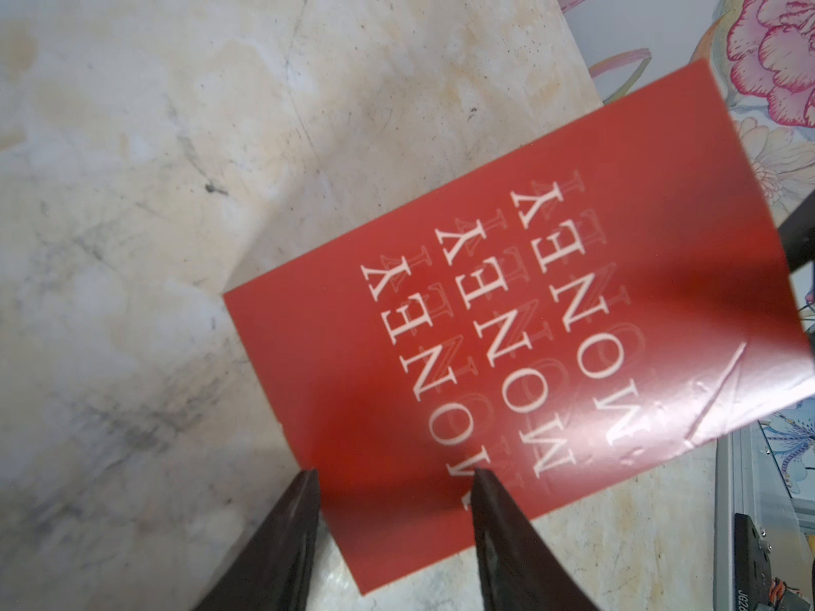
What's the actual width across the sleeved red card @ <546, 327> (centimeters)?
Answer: 9.0 cm
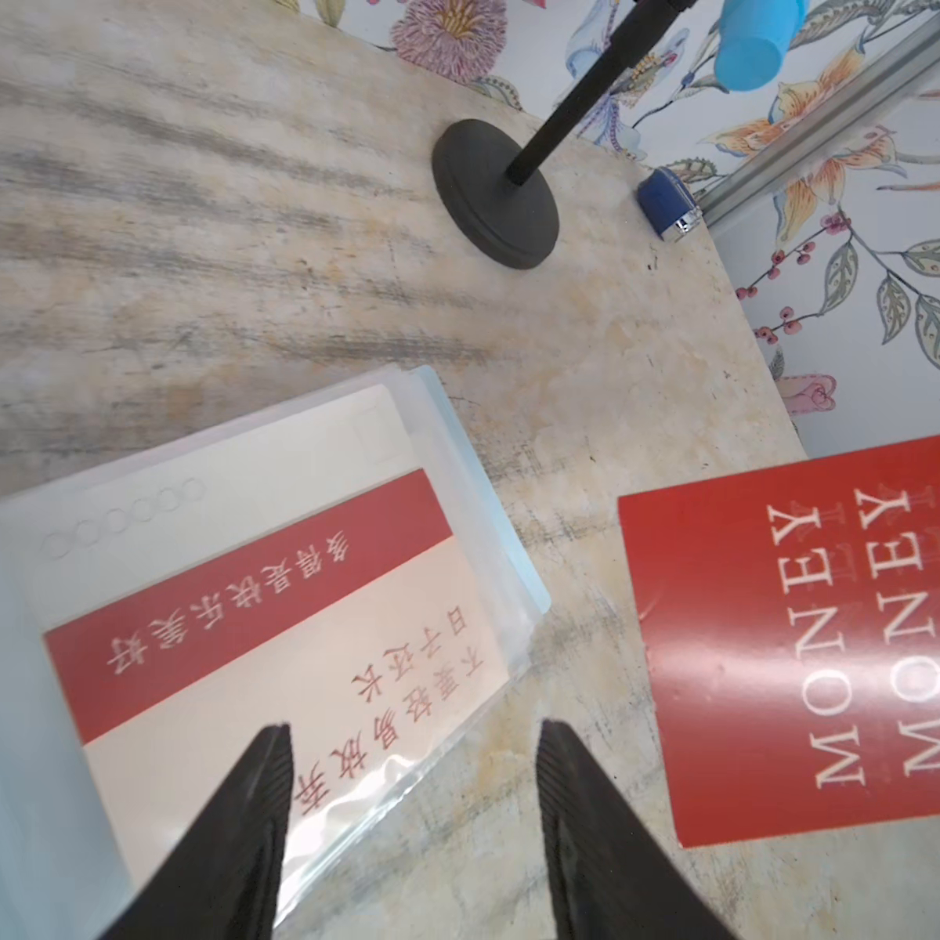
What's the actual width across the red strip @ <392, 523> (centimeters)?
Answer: 3.0 cm
